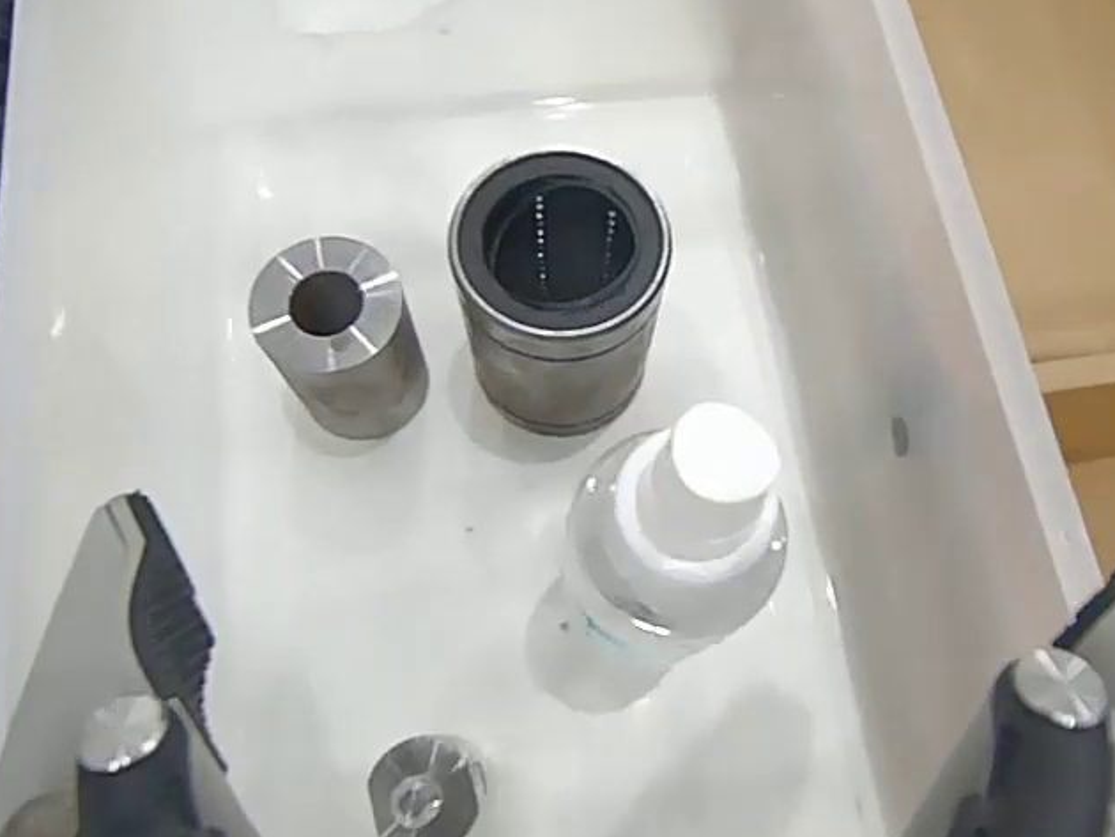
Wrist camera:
How long is the black-lined bushing at column 558, row 243 physically? -> Around 74 mm.
Jaw opening for the black-lined bushing at column 558, row 243? -> Around 48 mm.
How far into the scene is the black-lined bushing at column 558, row 243, counting from the camera? -> Around 219 mm.
